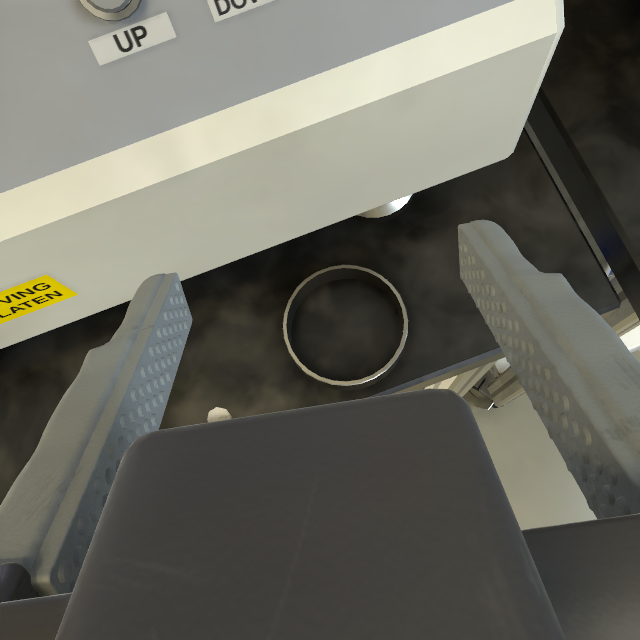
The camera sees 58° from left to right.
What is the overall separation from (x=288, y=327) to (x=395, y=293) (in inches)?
2.80

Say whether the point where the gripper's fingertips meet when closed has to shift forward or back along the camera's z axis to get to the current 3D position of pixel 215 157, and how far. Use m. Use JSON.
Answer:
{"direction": "forward", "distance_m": 0.052}

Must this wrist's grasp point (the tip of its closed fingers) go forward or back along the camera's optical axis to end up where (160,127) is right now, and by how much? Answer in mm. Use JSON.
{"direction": "forward", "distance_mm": 42}

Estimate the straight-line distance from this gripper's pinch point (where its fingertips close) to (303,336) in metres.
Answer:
0.208

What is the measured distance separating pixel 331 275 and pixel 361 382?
7.6 centimetres

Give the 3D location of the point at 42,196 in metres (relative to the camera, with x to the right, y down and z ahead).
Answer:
(-0.104, -0.046, 0.215)

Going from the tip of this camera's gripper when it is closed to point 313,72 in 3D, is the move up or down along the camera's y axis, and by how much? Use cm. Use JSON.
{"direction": "up", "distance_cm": 7.8}

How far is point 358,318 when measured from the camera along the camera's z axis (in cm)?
37.4

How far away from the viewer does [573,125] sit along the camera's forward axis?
397mm

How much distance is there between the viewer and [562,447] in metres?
0.103

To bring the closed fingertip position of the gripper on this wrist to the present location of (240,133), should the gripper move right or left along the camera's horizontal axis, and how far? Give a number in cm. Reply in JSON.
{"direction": "left", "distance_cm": 3.0}

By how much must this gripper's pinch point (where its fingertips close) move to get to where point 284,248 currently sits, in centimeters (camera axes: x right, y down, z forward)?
(-2.5, -3.6, 22.5)

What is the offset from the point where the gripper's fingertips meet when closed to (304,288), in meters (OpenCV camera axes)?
(-0.010, -0.007, 0.200)

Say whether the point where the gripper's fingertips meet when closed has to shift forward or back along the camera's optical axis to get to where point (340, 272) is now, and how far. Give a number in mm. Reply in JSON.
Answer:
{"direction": "forward", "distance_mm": 203}

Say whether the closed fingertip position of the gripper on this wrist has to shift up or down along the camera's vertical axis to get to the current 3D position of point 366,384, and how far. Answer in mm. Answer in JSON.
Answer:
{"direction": "down", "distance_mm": 53}

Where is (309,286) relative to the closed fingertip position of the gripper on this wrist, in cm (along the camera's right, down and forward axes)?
(-0.7, -0.8, 20.5)

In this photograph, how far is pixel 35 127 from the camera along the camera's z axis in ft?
0.662

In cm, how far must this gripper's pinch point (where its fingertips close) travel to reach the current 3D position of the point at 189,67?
9.5

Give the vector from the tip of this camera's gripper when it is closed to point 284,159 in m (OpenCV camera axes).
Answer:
(-0.015, -0.053, 0.068)

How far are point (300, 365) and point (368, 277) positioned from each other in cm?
7.4
